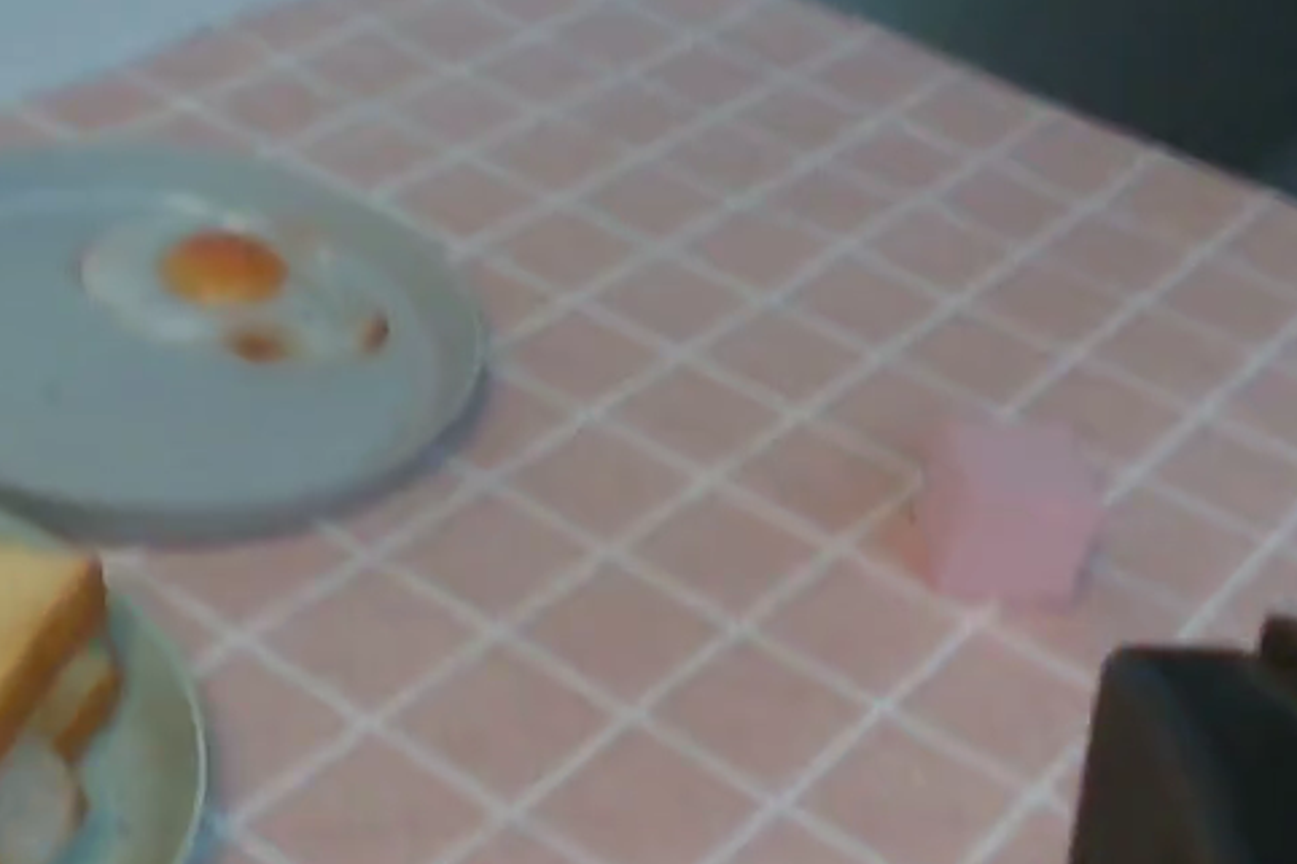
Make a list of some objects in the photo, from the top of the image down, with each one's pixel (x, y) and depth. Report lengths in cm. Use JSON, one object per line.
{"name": "fried egg", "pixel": [200, 275], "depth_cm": 69.7}
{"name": "pink cube", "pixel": [1005, 512], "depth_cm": 60.2}

